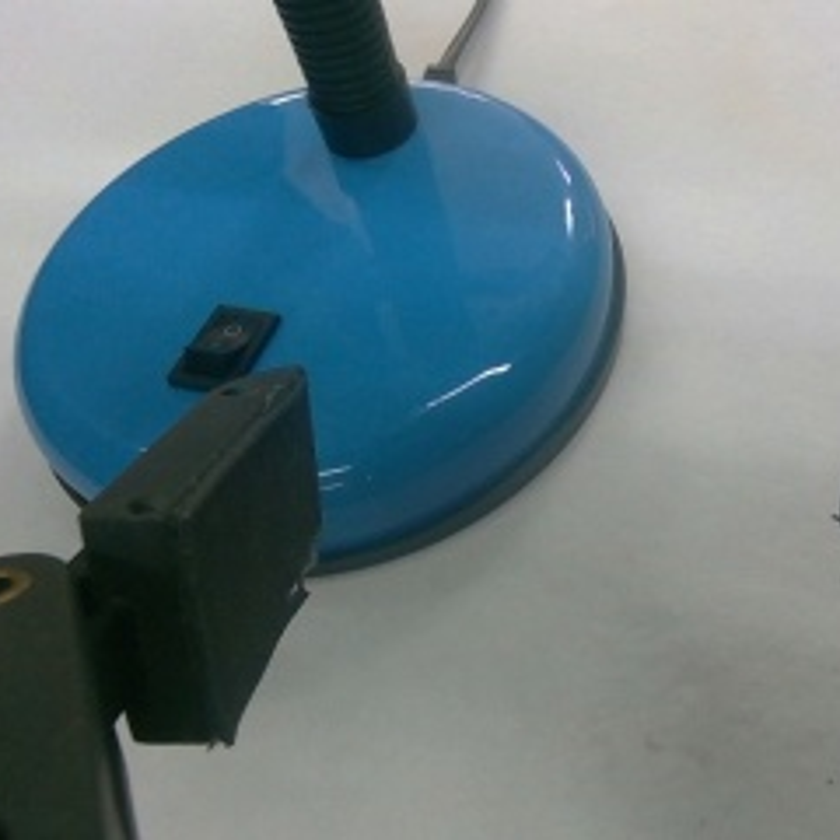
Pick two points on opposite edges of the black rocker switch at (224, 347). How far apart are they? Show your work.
Actual size: about 2.0 cm
Edges: (197, 389), (250, 310)
Size in pixels = sqrt((250 - 197)^2 + (389 - 310)^2) = 95 px
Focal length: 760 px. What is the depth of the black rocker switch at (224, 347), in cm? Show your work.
Depth = focal length * actual size / size in pixels = 760 * 2.0 / 95 = 16.0 cm
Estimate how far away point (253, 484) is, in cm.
8.2
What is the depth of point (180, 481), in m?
0.072
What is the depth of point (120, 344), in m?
0.155
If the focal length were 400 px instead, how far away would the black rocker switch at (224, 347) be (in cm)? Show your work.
Depth = focal length * actual size / size in pixels = 400 * 2.0 / 95 = 8.4 cm
